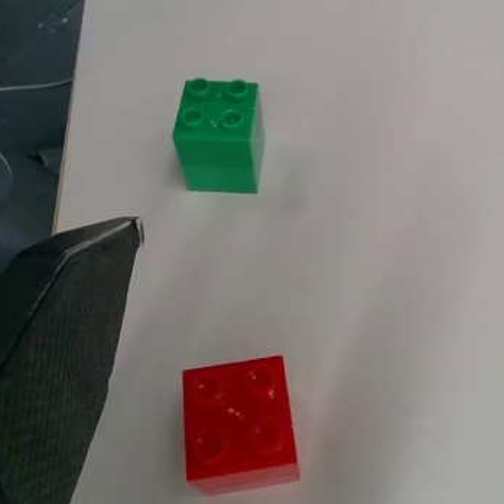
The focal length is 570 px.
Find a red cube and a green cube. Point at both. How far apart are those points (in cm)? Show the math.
Red cube: at (241, 448), depth ≈ 15.5 cm
Green cube: at (218, 135), depth ≈ 21.1 cm
Difference across the image ≈ 9.3 cm
Depth difference = 21.1 - 15.5 = 5.6 cm
Distance = √(difference across the image² + depth difference²) = √(9.3² + 5.6²) = 10.9 cm
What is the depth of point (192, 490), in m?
0.177
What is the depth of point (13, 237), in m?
0.400
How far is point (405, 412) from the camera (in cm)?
18.8
